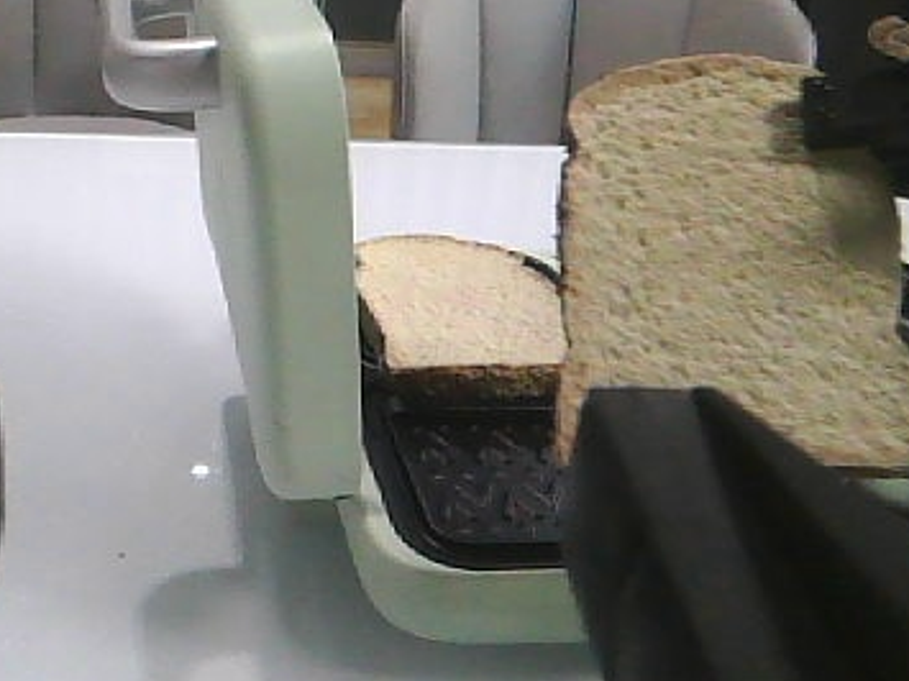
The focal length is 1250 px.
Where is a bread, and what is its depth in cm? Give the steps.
Position in the image: (733, 257)
Endpoints: (563, 263), (899, 267)
Span in pixels = sqrt((899 - 563)^2 + (267 - 263)^2) = 336 px
Actual span ≈ 10.0 cm
Distance from the camera = focal length * actual span / span in pixels = 1250 * 10.0 / 336 = 37.2 cm
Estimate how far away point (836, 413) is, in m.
0.368
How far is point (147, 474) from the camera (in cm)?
55.7
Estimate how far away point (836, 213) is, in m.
0.394
